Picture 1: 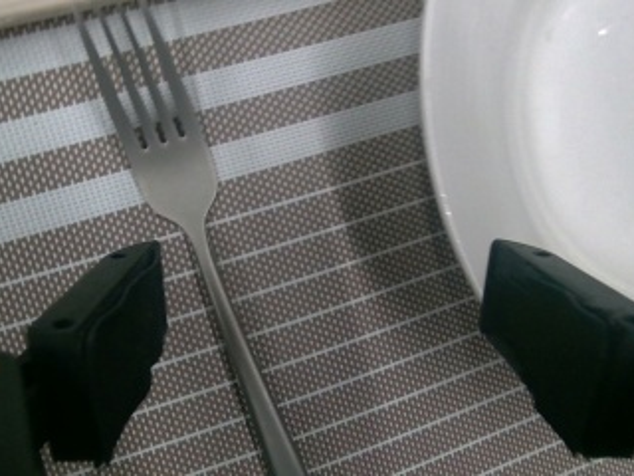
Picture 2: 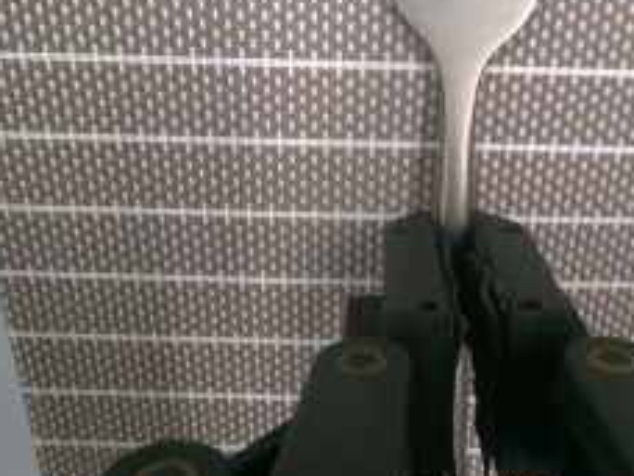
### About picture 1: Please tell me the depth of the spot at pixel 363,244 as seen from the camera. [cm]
14.7

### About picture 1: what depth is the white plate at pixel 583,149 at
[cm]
15.6

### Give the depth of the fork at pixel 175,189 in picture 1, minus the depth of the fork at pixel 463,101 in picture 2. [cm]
4.5

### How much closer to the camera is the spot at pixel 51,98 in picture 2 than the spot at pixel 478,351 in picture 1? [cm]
5.6

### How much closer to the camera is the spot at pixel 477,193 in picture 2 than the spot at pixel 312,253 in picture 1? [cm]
5.0

